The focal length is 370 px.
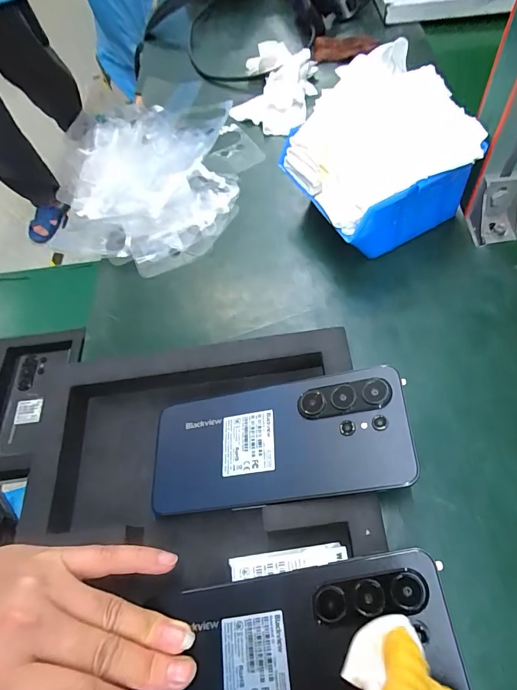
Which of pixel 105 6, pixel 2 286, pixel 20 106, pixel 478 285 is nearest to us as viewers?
pixel 478 285

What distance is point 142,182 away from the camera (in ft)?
1.42

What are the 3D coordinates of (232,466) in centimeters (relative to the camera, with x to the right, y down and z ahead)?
(-1.3, 8.0, 23.2)

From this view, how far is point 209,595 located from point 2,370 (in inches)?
22.47

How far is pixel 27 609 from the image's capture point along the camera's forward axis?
17.4cm

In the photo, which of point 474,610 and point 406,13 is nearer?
point 474,610

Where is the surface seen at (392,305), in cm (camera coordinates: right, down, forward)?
(11.8, -3.0, 30.7)

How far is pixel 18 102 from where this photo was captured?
1.58 m

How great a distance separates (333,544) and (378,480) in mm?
55

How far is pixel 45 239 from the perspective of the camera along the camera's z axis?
5.541 feet

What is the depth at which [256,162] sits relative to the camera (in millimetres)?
449

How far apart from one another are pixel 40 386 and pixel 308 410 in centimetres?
51.4

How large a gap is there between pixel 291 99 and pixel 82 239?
136.9 cm

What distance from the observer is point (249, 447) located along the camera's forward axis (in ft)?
0.77

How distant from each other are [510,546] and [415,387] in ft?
0.40

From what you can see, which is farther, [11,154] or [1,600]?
[11,154]

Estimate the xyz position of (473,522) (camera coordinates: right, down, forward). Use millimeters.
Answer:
(139, 115, 205)

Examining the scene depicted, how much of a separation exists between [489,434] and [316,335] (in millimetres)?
142

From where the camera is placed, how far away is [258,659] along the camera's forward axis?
172 millimetres

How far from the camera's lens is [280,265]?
1.176 ft

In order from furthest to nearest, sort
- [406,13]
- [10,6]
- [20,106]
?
[20,106] > [10,6] > [406,13]

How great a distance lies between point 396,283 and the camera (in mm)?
316

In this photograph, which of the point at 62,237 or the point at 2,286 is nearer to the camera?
the point at 2,286
